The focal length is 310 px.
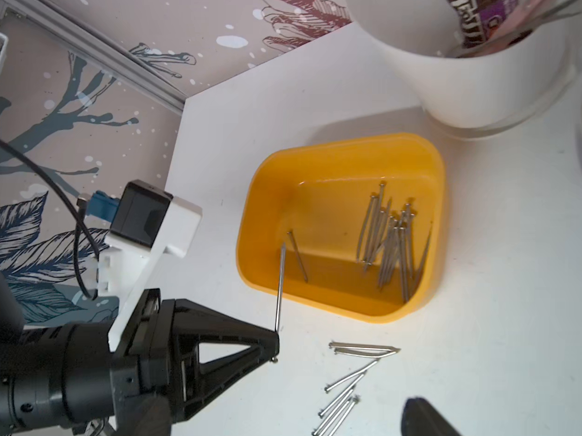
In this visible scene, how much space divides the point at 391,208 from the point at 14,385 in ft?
1.092

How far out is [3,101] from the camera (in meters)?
0.560

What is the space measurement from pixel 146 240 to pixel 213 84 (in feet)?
2.006

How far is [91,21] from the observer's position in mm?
608

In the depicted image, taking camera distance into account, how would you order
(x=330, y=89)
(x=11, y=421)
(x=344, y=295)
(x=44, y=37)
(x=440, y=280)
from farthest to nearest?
1. (x=44, y=37)
2. (x=330, y=89)
3. (x=344, y=295)
4. (x=440, y=280)
5. (x=11, y=421)

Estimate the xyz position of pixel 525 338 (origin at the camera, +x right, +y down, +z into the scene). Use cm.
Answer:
(18.7, 9.0, 24.9)

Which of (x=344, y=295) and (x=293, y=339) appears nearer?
(x=344, y=295)

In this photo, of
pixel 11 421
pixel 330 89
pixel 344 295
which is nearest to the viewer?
pixel 11 421

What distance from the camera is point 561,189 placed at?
0.262m

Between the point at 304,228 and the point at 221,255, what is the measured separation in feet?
0.583

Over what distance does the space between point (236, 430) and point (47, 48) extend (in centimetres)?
71.9

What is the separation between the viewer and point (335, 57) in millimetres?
470

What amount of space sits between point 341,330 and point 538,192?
0.220m

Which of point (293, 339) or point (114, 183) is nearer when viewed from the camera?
point (293, 339)

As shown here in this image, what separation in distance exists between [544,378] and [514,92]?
20.8 cm

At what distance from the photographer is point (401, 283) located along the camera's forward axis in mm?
318

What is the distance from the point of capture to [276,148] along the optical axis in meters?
0.501

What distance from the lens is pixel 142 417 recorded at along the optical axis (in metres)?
0.079

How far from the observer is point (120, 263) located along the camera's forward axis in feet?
0.595

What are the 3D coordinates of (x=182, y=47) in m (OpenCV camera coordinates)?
(-0.212, -0.309, 0.621)

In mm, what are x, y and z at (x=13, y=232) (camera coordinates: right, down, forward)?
(-524, 26, 574)

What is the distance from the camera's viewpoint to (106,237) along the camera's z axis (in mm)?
177
